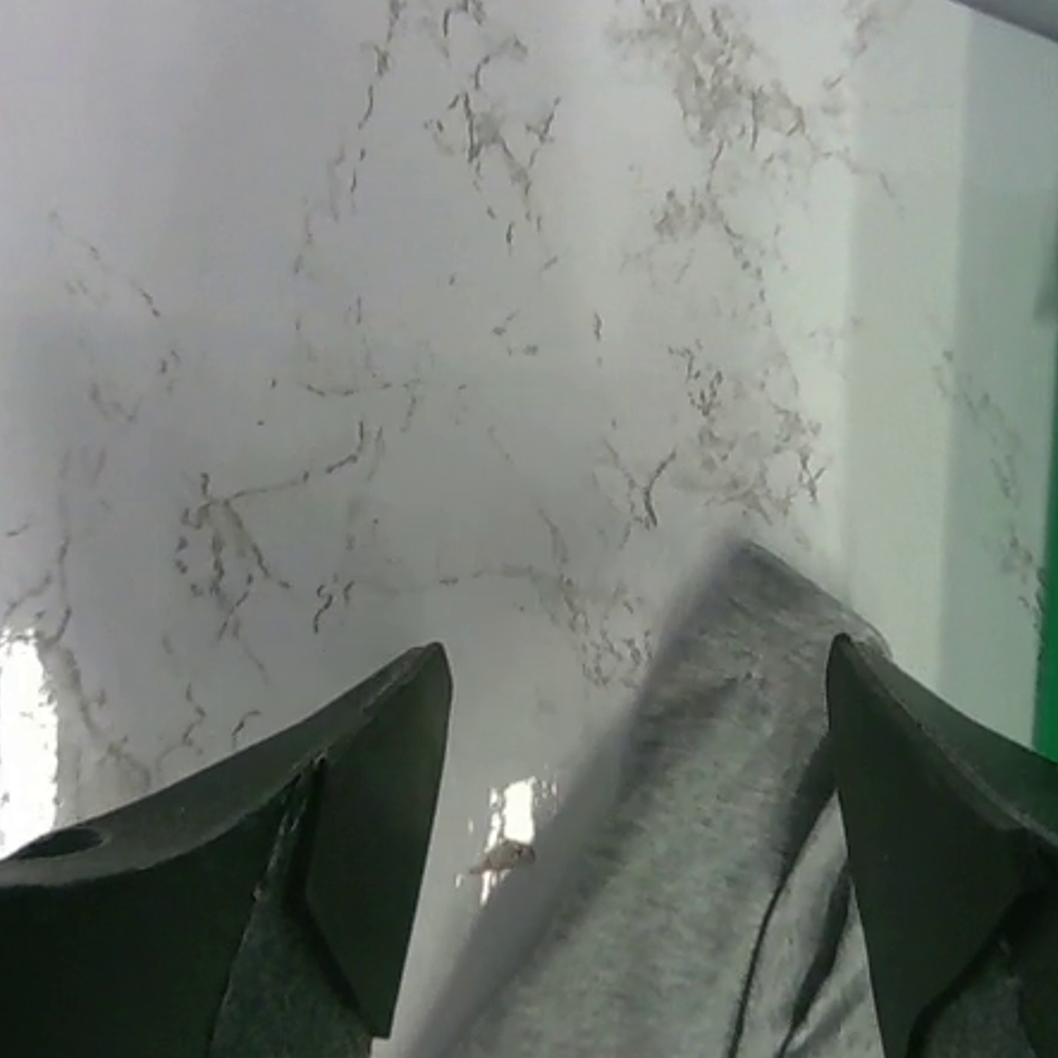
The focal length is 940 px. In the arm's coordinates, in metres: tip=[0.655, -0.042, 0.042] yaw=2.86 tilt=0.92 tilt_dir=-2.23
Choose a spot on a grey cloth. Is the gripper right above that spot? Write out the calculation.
Grey cloth: pixel (691, 980)
Where the gripper would land: (586, 643)
Gap right in the image ≈ 0.023 m
Gap up in the image ≈ -0.069 m
Image right, in the arm's axes = (cos(yaw), sin(yaw)) = (cos(2.86), sin(2.86)) = (-0.961, 0.278)
Image up, in the arm's axes = (-sin(yaw), cos(yaw)) = (-0.278, -0.961)
Move = gap right * image right + gap up * image up = 0.023 * (-0.961, 0.278) + (-0.069) * (-0.278, -0.961) = (-0.003, 0.073) m
New position = tip + move = (0.655, -0.042) + (-0.003, 0.073) = (0.652, 0.031) m
Length of the move = sqrt((-0.003)^2 + 0.073^2) = 0.073 m
Lined up (within 0.02 m)? 0.073 >= 0.02, so no
